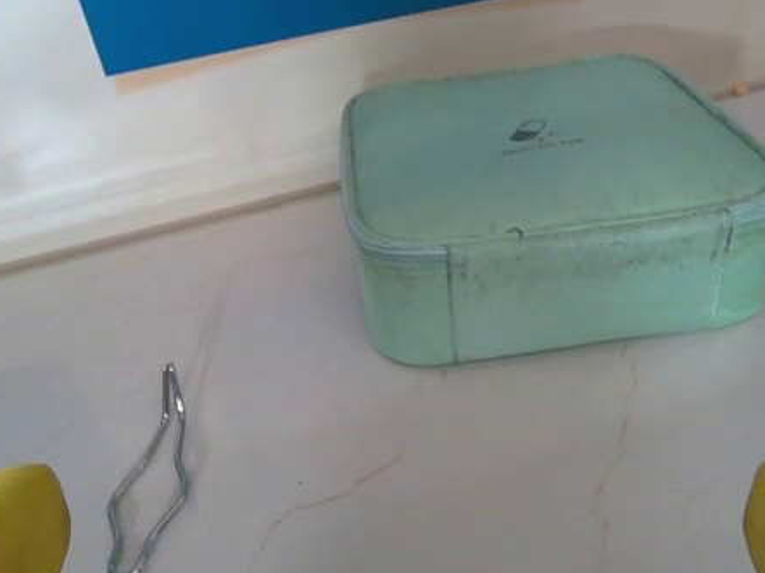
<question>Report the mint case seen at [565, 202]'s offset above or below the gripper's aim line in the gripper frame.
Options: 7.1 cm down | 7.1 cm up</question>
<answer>7.1 cm down</answer>
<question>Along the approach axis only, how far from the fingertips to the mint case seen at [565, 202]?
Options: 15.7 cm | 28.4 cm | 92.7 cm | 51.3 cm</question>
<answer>28.4 cm</answer>
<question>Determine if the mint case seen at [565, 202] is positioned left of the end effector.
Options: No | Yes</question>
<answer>No</answer>
